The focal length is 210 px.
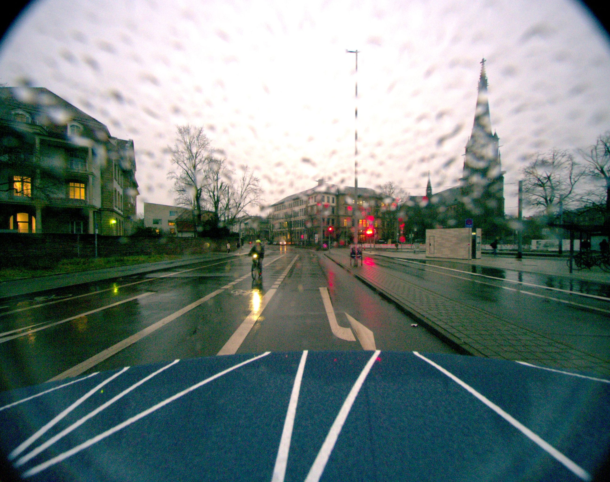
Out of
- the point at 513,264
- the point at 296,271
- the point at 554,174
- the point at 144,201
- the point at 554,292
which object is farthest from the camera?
the point at 144,201

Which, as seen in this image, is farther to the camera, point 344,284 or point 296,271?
point 296,271

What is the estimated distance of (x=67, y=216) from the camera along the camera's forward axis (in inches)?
1135

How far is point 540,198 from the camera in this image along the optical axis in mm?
41730

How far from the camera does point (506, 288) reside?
801cm

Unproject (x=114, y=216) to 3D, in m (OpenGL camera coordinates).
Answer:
(-28.67, 3.99, -32.04)

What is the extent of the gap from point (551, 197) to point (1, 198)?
295ft

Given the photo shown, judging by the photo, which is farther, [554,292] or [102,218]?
[102,218]

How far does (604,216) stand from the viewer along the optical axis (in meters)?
37.6

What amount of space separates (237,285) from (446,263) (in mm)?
19303

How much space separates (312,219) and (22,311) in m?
68.6

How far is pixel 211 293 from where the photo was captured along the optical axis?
726 cm

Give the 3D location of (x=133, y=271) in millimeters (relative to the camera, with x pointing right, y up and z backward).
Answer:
(-10086, -1633, -12494)

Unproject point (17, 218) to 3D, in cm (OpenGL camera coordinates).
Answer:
(-3580, 307, -2659)

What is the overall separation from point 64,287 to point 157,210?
3257 inches

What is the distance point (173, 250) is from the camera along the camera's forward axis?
27.1 m

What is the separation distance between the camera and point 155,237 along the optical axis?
25313 millimetres

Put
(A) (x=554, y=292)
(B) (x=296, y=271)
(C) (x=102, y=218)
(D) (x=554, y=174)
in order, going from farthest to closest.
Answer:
(D) (x=554, y=174), (C) (x=102, y=218), (B) (x=296, y=271), (A) (x=554, y=292)

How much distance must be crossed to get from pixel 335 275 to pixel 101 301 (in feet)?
28.8

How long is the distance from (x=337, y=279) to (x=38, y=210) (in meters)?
40.3

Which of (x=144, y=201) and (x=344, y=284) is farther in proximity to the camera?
(x=144, y=201)

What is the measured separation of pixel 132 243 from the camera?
23.6 meters

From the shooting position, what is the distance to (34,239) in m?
18.9
